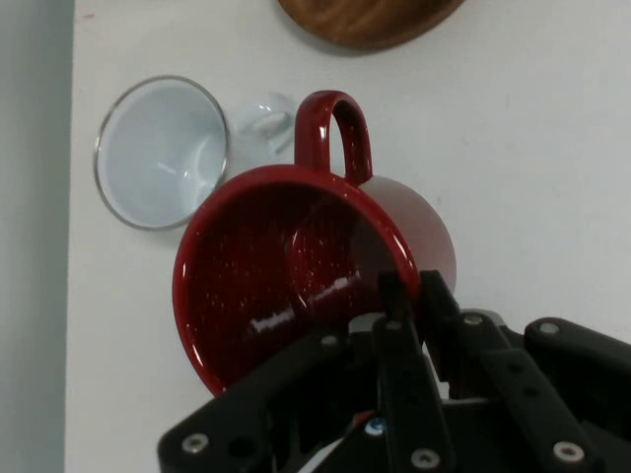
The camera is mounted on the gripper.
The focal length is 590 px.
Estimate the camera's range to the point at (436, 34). 37.9 cm
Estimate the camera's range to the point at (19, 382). 47.4 cm
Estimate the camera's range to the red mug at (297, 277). 26.6 cm
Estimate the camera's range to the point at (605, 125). 33.7 cm
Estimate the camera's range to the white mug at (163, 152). 38.6 cm
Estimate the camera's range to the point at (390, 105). 38.4 cm
